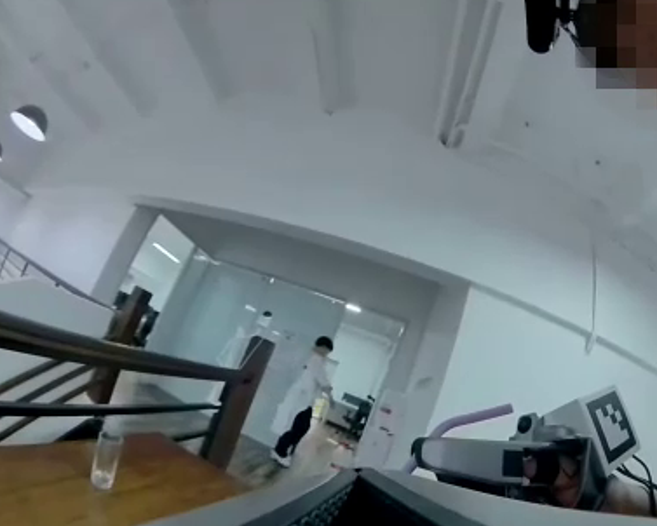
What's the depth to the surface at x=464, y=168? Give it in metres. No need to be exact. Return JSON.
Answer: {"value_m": 2.2}
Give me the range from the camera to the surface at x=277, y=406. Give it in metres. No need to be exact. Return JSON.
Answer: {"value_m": 3.4}
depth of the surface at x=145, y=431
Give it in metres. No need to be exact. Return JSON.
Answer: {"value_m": 2.1}
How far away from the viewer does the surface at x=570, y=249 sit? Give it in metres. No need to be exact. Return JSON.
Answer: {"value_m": 1.7}
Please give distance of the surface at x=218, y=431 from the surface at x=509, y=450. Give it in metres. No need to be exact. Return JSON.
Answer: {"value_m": 1.8}
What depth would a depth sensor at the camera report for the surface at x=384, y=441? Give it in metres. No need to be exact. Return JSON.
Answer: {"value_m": 2.3}
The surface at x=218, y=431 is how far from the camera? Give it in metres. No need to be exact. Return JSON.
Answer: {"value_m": 1.4}
